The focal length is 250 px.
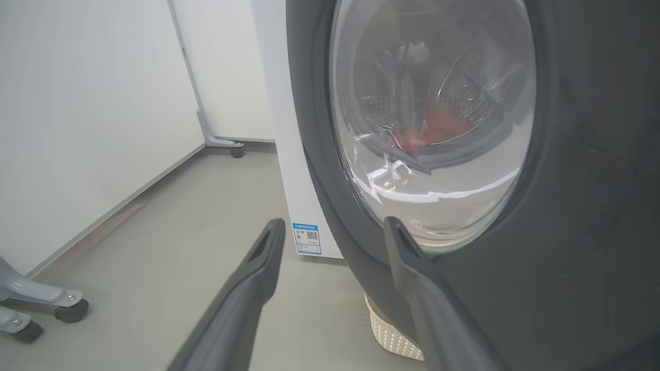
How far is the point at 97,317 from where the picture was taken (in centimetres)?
44.6

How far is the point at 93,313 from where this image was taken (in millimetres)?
450

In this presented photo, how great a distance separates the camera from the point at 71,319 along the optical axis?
1.405ft
